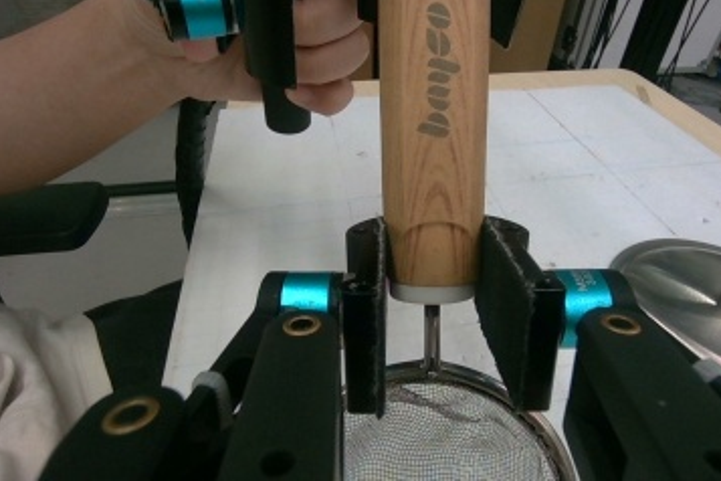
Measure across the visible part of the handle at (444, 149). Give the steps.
True size ≈ 2.0 cm
Edge pixels: (382, 149), (483, 149)
Size in the image = 483 - 382 = 101 px
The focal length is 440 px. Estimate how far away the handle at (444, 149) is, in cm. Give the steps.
Depth = focal length * true size / size in the image = 440 * 2.0 / 101 = 8.7 cm
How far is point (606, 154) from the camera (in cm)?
44.3
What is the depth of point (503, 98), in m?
0.542
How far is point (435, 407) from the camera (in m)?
0.093
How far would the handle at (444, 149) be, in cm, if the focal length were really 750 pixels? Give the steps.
Depth = focal length * true size / size in the image = 750 * 2.0 / 101 = 14.9 cm
